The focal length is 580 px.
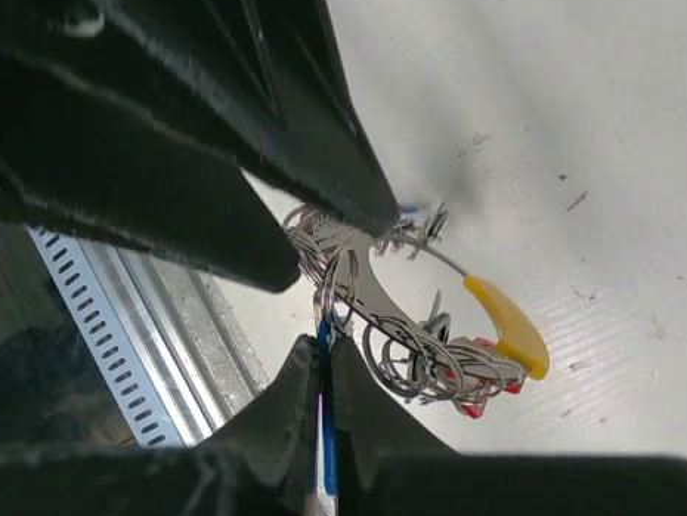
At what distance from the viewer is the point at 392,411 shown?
92mm

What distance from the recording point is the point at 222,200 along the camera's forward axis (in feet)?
0.47

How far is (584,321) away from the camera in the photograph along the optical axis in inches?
13.44

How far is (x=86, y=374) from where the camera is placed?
0.47 m

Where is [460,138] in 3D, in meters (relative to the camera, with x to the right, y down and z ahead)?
(0.071, -0.073, 0.354)

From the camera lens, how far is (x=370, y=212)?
0.12 m

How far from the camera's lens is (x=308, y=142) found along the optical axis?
0.12 m

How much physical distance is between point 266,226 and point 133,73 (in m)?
0.07

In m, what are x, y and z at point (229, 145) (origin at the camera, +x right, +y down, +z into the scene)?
(-0.020, -0.020, 0.103)

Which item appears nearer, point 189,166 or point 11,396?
point 189,166

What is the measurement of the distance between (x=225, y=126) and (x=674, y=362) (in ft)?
1.06

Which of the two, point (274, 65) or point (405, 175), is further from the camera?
point (405, 175)

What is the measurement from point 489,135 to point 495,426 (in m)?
0.18

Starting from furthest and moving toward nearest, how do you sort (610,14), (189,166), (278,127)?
(610,14) > (189,166) > (278,127)

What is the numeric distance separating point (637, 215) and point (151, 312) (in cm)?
33.3

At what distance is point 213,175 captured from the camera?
0.15m

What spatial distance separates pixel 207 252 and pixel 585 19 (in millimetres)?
291

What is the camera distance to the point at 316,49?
12.6cm

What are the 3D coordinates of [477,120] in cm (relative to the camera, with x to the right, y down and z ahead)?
(8.1, -8.3, 35.0)

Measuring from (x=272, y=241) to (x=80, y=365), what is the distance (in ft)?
1.29

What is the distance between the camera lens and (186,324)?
1.378 ft

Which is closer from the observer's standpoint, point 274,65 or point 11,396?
point 274,65

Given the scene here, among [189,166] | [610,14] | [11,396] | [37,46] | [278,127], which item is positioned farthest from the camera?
[11,396]
